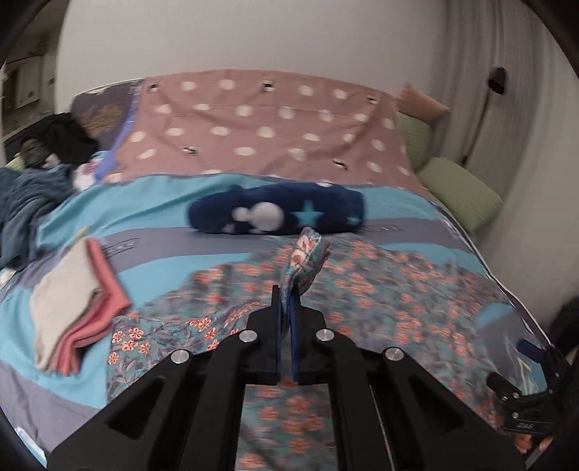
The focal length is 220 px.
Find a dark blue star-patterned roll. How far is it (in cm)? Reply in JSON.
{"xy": [282, 208], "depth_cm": 40.5}
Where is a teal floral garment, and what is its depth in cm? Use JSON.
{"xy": [375, 295], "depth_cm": 29.9}
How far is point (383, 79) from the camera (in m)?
1.039
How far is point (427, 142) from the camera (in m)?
1.161
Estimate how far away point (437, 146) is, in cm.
120.3
